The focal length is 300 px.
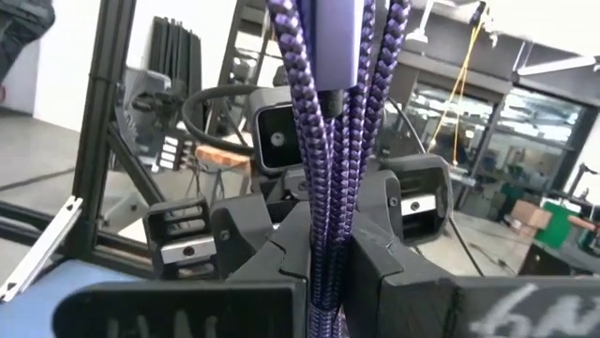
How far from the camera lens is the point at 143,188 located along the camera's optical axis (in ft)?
1.546

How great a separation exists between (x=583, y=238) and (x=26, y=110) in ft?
20.500

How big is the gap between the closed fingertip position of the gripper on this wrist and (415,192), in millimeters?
104

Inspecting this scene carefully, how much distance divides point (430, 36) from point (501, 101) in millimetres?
1389

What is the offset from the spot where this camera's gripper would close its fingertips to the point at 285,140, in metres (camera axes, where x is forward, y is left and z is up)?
(0.078, 0.018, 0.034)

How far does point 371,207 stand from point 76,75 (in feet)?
14.517

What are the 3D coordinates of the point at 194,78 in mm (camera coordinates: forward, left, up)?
(3770, 1278, 1083)

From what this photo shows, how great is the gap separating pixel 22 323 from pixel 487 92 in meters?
5.148

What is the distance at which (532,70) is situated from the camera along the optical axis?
4.062 meters

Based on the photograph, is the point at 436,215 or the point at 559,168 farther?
the point at 559,168

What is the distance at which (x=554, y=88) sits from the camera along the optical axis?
4.302 m

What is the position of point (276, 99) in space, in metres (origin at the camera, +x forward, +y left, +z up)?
(0.187, 0.013, 0.040)

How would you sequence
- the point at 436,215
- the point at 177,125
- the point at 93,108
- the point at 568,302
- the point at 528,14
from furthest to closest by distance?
the point at 528,14
the point at 177,125
the point at 93,108
the point at 436,215
the point at 568,302

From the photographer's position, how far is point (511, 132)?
447.2 centimetres

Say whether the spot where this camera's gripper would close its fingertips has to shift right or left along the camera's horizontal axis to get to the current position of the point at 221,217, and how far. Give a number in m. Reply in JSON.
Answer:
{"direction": "left", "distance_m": 0.049}

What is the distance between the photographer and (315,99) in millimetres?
63

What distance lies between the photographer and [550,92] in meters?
4.311

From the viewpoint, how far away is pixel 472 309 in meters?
0.036

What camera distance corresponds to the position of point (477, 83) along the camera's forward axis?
4311mm

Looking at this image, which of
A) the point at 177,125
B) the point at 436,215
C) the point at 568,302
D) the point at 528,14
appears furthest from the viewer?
the point at 528,14

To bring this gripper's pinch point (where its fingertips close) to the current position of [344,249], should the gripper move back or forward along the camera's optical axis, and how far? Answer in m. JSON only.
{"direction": "back", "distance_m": 0.030}

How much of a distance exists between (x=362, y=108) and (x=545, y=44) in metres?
5.494

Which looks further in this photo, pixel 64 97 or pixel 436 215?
pixel 64 97

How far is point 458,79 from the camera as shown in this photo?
4.272 m

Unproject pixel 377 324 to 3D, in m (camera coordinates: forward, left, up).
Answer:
(0.062, -0.016, -0.032)

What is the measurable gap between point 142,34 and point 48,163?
1.769 metres
